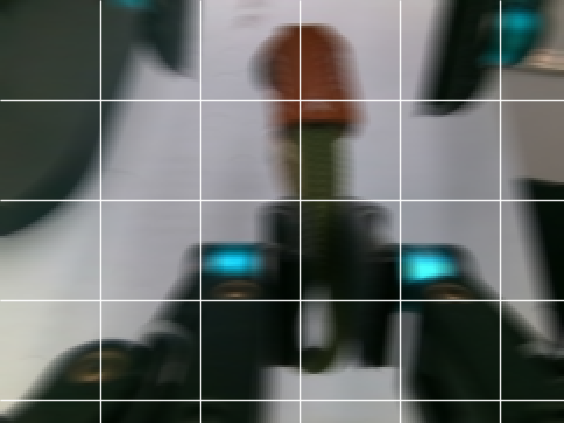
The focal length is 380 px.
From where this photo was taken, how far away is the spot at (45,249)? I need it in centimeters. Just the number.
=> 25
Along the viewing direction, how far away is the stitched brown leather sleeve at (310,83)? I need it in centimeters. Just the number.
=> 9
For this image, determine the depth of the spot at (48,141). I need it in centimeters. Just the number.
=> 28
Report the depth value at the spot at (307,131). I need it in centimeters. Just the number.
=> 9
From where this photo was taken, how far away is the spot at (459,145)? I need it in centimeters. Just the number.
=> 28
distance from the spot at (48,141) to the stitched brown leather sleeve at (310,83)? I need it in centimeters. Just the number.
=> 26
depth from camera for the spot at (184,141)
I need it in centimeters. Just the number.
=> 29
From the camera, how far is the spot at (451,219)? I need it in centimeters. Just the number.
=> 26
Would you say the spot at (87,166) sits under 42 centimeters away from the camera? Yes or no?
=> Yes.
